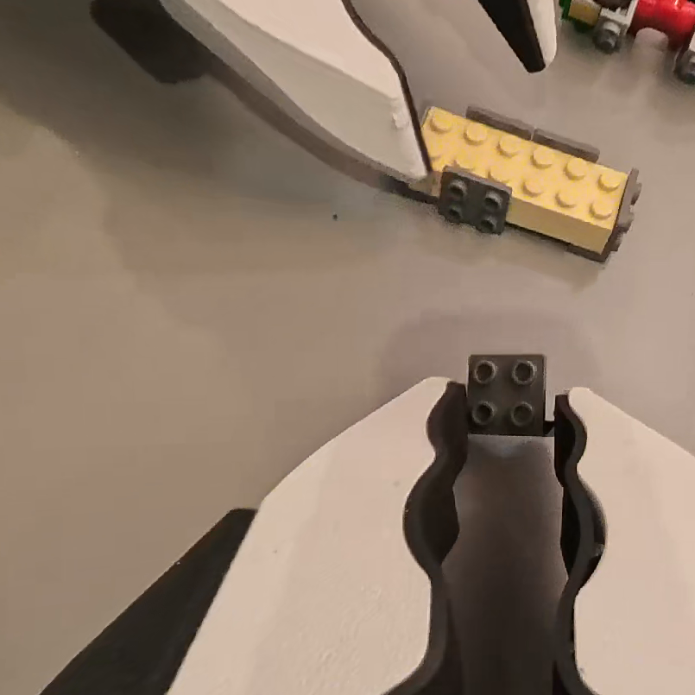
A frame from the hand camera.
Operator: How far into the scene is point (530,425), counting from the camera? Answer in a sentence.
Robot: From the lens, point (530,425) is about 12.9 cm away.
Operator: Of the two, point (109,688) and point (261,436), which is closest to the camera? Answer in a sentence.
Robot: Of point (261,436) and point (109,688), the one nearer the lens is point (109,688).
Operator: Which of the two, point (99,582) or point (371,426), is further from the camera? Answer in a sentence.
Robot: Of point (99,582) and point (371,426), the one with the larger depth is point (99,582).
Operator: From where this photo was taken, how far away is point (527,504)? Answer in a sentence.
Robot: Along the camera's viewing axis, point (527,504) is 14.1 cm out.
Operator: Say the depth of point (622,303). Answer in a sentence.
Robot: Point (622,303) appears at a camera distance of 15.9 cm.
Operator: Point (527,504) from point (530,425), distance? Answer in a sentence.
Robot: Taking depth into account, point (527,504) and point (530,425) are 2.3 cm apart.
Operator: Calculate the distance from point (99,582) to point (622,303). Answer in a sentence.
Robot: The distance from point (99,582) to point (622,303) is 12.6 cm.
